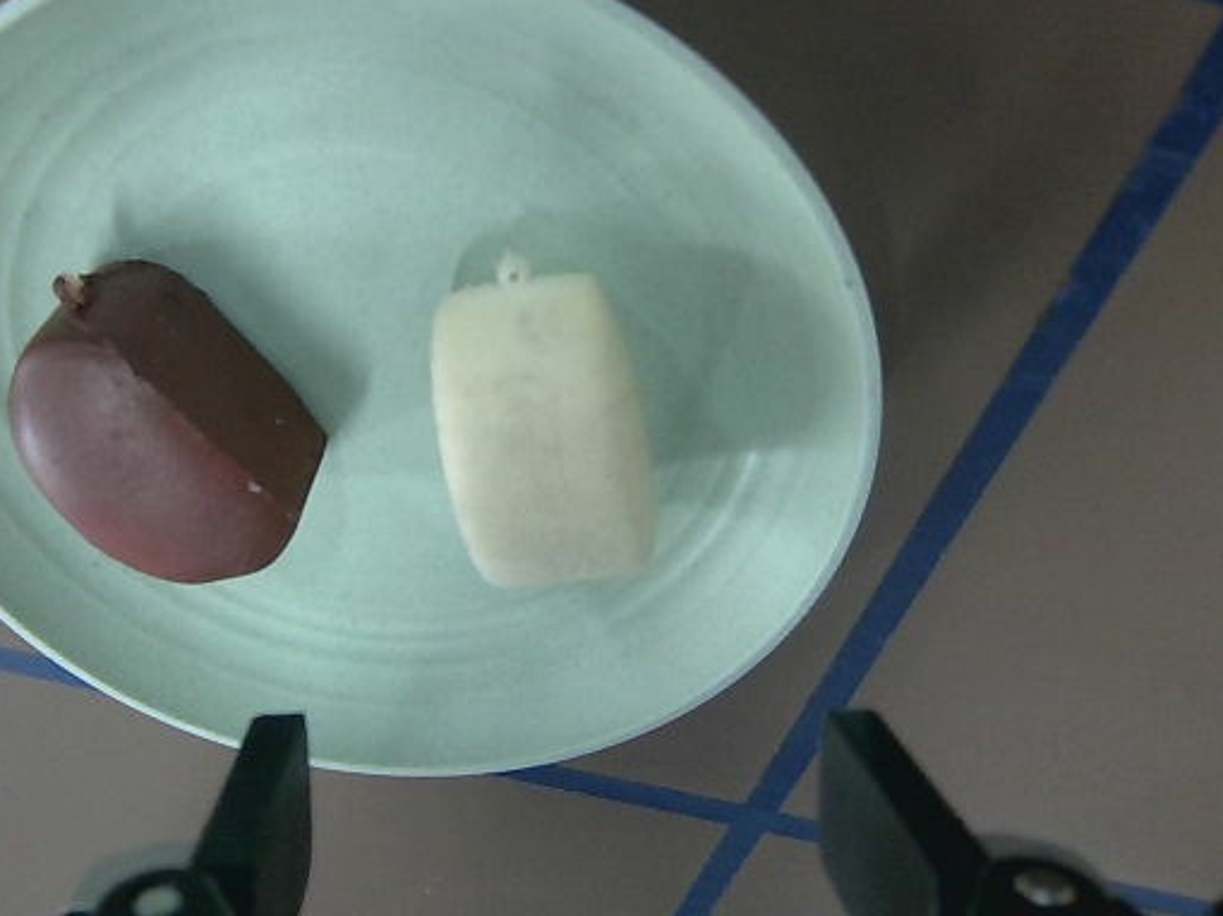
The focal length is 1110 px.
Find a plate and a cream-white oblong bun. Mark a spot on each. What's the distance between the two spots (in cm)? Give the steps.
Plate: at (310, 113), depth ~ 20.4 cm
Cream-white oblong bun: at (540, 413), depth ~ 19.5 cm
Difference across the image ~ 6.9 cm
Depth difference = 20.4 - 19.5 = 0.9 cm
Total distance = sqrt(difference across the image**2 + depth difference**2) = sqrt(6.9**2 + 0.9**2) = 7.0 cm
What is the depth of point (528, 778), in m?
0.31
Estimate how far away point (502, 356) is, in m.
0.20
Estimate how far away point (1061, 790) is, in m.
0.29
